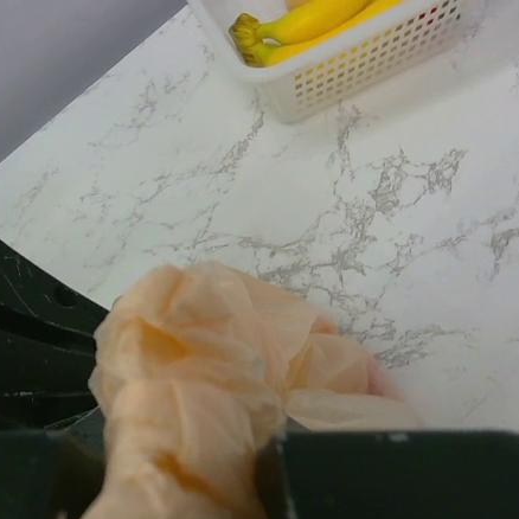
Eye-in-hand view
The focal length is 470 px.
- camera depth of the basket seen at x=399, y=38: 0.413 m
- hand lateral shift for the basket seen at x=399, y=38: right 0.191 m
